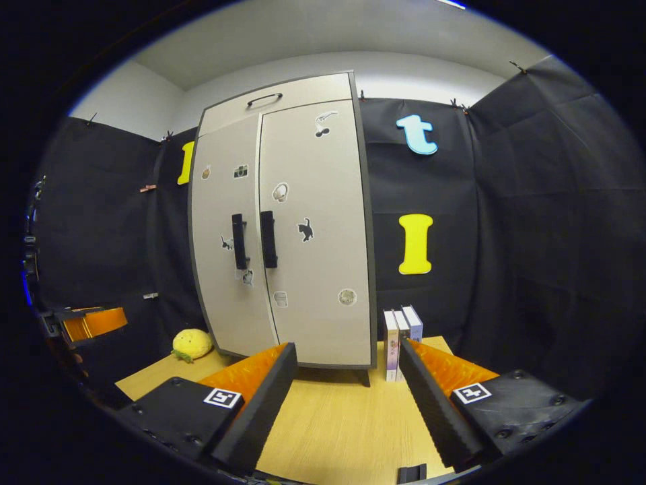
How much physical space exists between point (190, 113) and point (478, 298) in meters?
2.287

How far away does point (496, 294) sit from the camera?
71.2 cm

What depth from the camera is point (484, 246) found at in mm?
837

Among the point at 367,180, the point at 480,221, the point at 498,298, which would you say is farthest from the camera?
the point at 480,221

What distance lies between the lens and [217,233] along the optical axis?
54.0cm

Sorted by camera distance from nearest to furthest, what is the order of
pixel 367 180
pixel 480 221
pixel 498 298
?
pixel 367 180
pixel 498 298
pixel 480 221

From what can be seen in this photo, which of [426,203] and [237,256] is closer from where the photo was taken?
[237,256]

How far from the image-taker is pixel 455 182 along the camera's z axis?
34.81 inches

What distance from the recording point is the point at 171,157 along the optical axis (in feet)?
3.224

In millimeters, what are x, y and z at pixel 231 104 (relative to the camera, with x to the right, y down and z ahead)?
(-321, -522, 523)

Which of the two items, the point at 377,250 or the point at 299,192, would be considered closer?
the point at 299,192

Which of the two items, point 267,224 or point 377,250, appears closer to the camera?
point 267,224

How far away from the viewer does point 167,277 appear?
913 millimetres

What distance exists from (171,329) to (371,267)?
104.4cm

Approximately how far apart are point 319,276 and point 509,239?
812 mm

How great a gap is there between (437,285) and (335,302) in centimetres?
66.6

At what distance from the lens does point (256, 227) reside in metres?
0.502

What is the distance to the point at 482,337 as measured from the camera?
75.8 cm

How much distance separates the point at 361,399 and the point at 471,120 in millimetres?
1549

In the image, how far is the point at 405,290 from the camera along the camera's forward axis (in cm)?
89.8

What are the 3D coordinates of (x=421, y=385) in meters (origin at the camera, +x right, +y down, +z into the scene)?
(0.049, 0.084, 0.079)

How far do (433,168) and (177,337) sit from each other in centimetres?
144.6

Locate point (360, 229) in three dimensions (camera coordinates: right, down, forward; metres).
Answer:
(0.081, -0.033, 0.465)
